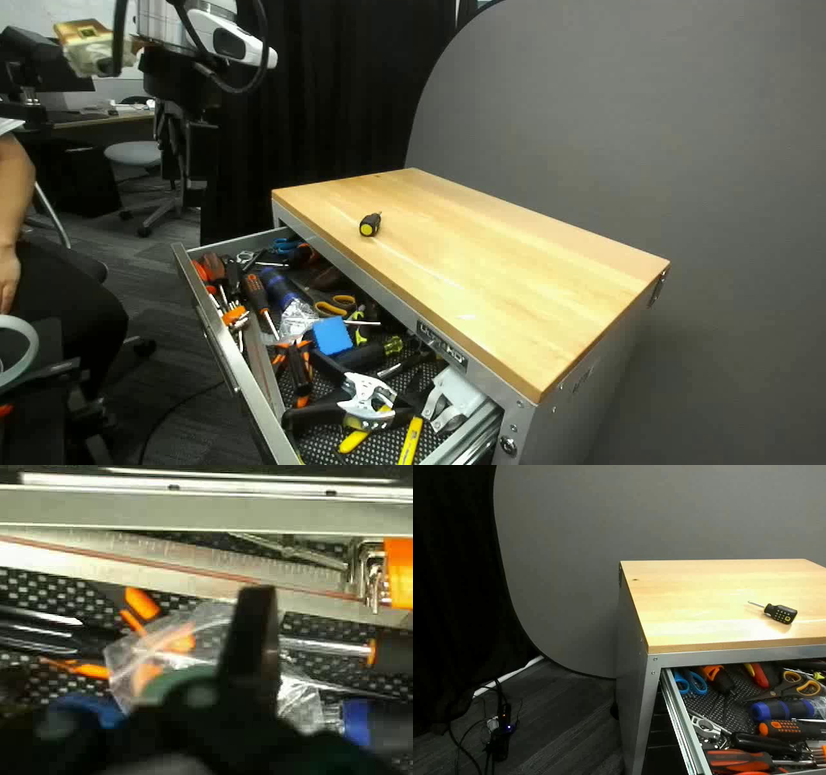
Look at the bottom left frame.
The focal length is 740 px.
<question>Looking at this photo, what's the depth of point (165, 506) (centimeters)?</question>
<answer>Approximately 34.0 cm</answer>
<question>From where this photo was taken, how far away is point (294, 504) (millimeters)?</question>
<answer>Approximately 336 mm</answer>
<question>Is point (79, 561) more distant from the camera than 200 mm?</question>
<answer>Yes</answer>
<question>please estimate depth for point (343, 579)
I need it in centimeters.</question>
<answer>Approximately 38.7 cm</answer>
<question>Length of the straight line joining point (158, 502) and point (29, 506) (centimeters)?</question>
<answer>Approximately 5.4 cm</answer>
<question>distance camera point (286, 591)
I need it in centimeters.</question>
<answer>Approximately 38.8 cm</answer>
